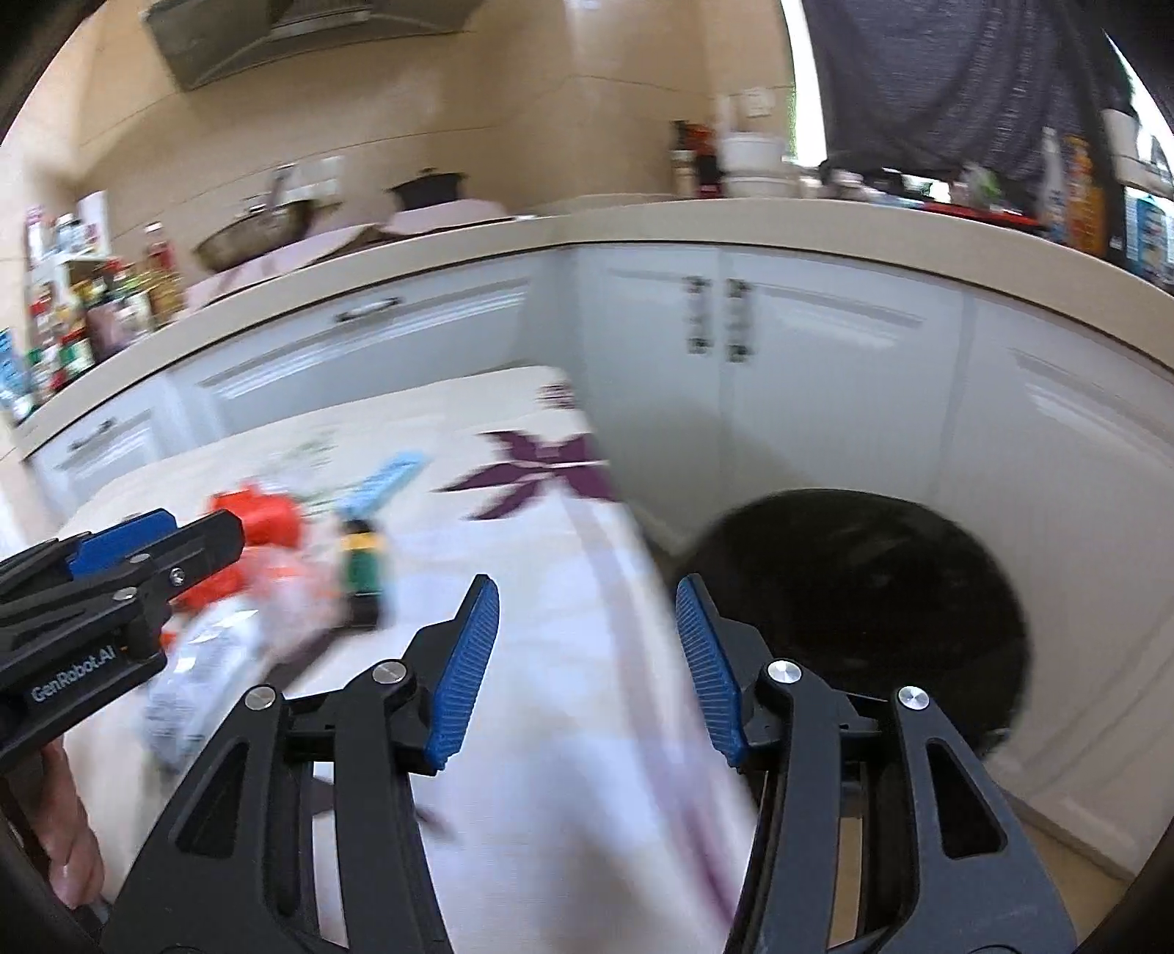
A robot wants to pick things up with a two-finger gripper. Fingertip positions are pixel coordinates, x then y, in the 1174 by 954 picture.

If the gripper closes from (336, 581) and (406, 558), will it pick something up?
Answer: Yes

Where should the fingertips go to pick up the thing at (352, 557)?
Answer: [[355, 638], [387, 527]]

